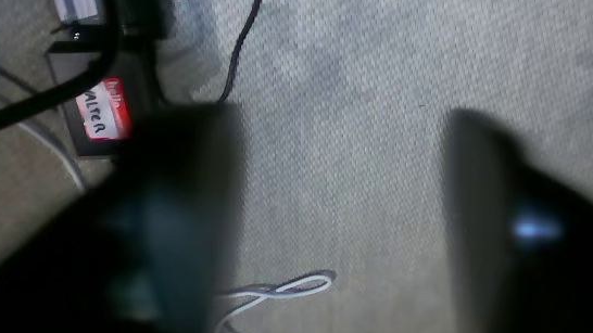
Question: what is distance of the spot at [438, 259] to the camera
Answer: 89.9 cm

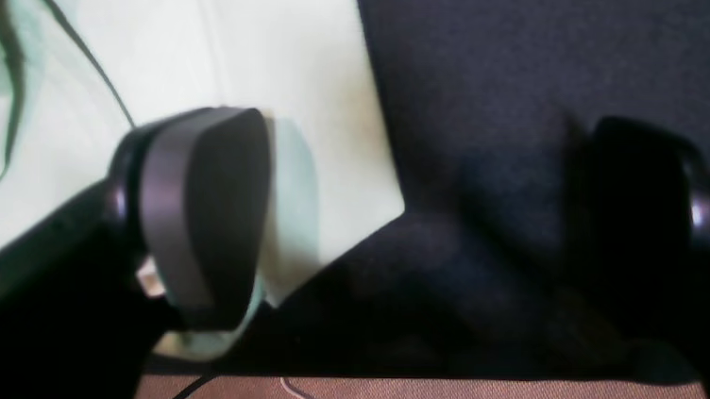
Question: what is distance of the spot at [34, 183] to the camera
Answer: 15.8 cm

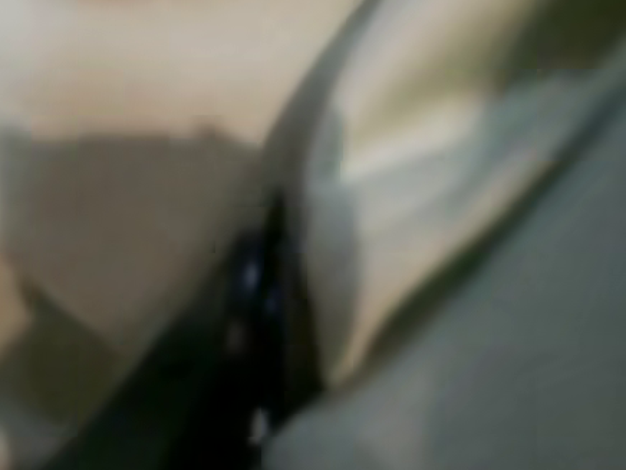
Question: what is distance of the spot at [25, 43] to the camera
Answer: 13.1 cm

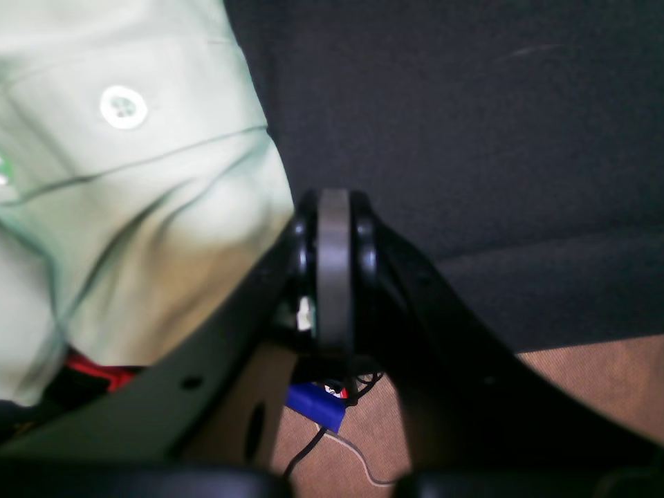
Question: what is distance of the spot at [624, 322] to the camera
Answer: 17.9 cm

